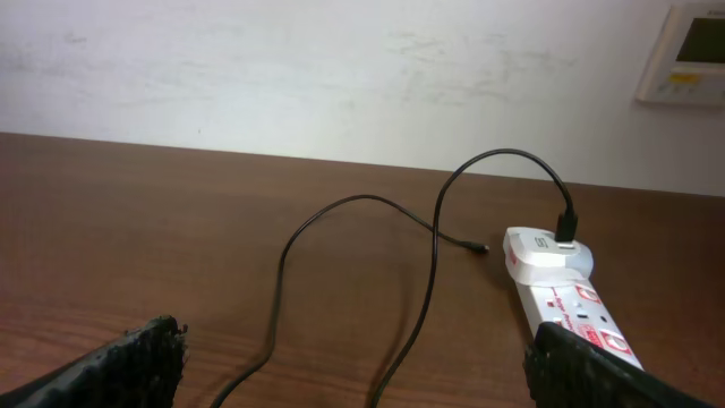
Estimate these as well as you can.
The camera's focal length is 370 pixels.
Q1. How far into the scene is the spot at pixel (x=169, y=74), counting from the camera? Answer in cm. Just the number.
A1. 59.9

Q2. For the spot at pixel (x=271, y=133) and the spot at pixel (x=151, y=374), how much farther from the camera is the first? Answer in cm. Just the number.
A2. 54.5

Q3. Give me the range from the camera to the spot at pixel (x=199, y=202). Answer in cm. Just the number.
A3. 49.5

Q4. Please report the distance between the lens and the spot at pixel (x=255, y=61). Answer in cm. Just the number.
A4. 57.5

